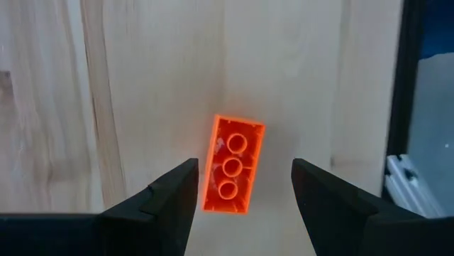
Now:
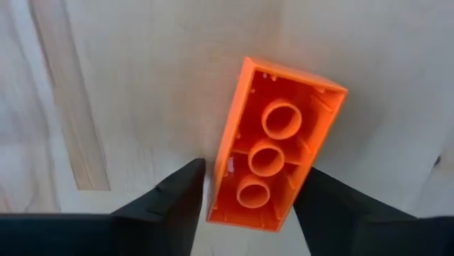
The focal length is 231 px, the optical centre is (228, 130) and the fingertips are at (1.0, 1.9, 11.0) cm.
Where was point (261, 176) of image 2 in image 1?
[231, 177]
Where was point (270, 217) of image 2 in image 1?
[239, 204]
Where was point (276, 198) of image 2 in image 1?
[240, 192]
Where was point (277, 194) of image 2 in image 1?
[240, 189]
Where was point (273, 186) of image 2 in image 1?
[238, 183]
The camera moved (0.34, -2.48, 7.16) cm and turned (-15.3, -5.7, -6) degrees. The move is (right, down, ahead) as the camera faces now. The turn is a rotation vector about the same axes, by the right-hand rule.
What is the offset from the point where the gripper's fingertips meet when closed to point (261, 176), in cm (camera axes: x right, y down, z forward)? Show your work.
Match in image 1: (231, 177)
Lens distortion: small
Corrected for the turn = (231, 177) rotated by (15.3, 5.7, 6) degrees = (252, 116)
Parallax in y = 116 - 176 = -60 px
Pixels from centre = 116 - 130 = -14 px
Depth = (focal length * move down - pixels from centre * move ahead) / parallax = (231 * (-2.48) - (-14) * 7.16) / (-60) = (-572.88 - (-100.24)) / (-60) = -472.64 / (-60) = 7.9 cm
Right of the camera = (x - centre x) * depth / focal length = (261 - 228) * 7.9 / 231 = 1.1 cm
Down from the camera = (y - centre y) * depth / focal length = (176 - 130) * 7.9 / 231 = 1.6 cm
From the fingertips = (right, down, depth) - fingertips = (1.1, 1.6, 7.9) - (1.0, 1.9, 11.0) = (0.1, -0.3, -3.1) cm
Between the fingers? maybe
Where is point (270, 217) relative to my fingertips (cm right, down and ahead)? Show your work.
Match in image 1: (239, 204)
Lens distortion: small
Corrected for the turn = (239, 204) rotated by (15.3, 5.7, 6) degrees = (257, 142)
Parallax in y = 142 - 217 = -75 px
Pixels from centre = 142 - 130 = 12 px
Depth = (focal length * move down - pixels from centre * move ahead) / parallax = (231 * (-2.48) - 12 * 7.16) / (-75) = (-572.88 - 85.92) / (-75) = -658.8 / (-75) = 8.8 cm
Right of the camera = (x - centre x) * depth / focal length = (270 - 228) * 8.8 / 231 = 1.6 cm
Down from the camera = (y - centre y) * depth / focal length = (217 - 130) * 8.8 / 231 = 3.3 cm
From the fingertips = (right, down, depth) - fingertips = (1.6, 3.3, 8.8) - (1.0, 1.9, 11.0) = (0.6, 1.4, -2.2) cm
Between the fingers? maybe
